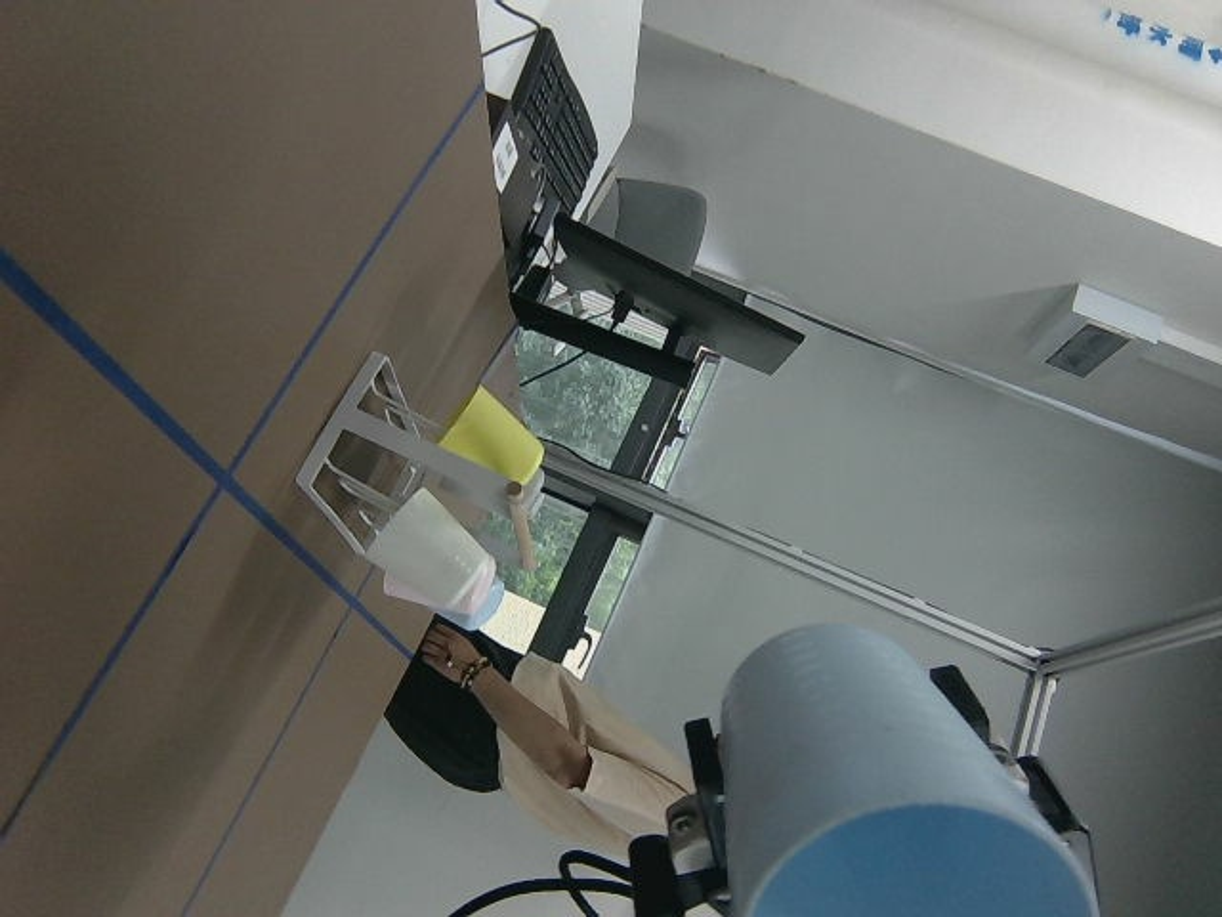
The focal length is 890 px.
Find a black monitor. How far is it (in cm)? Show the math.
Pixel: (663, 295)
Opposite edges: (560, 243), (787, 356)
Apparent span = sqrt((787 - 560)^2 + (356 - 243)^2) = 254 px
Real span: about 31.3 cm
Distance from the camera = focal length * real span / apparent span = 890 * 31.3 / 254 = 109.7 cm
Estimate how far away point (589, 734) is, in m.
1.602
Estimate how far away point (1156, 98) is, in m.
2.223
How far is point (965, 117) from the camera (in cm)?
220.3
